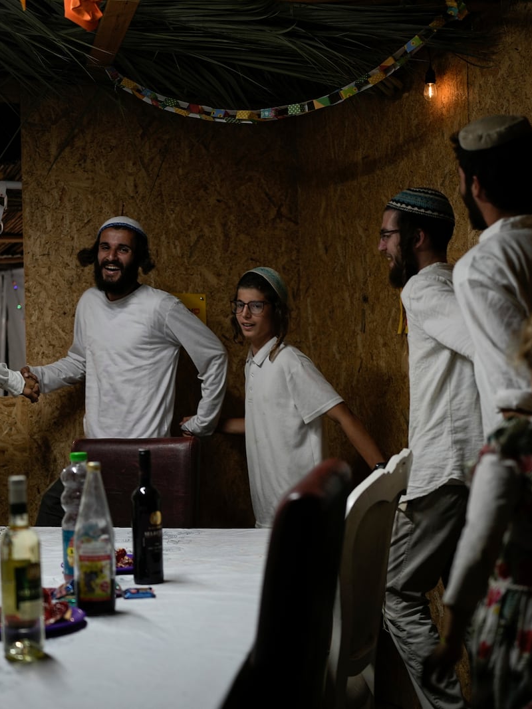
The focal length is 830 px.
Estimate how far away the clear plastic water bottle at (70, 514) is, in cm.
171.9
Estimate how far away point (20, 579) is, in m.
1.222
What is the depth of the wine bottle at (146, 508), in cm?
173.1
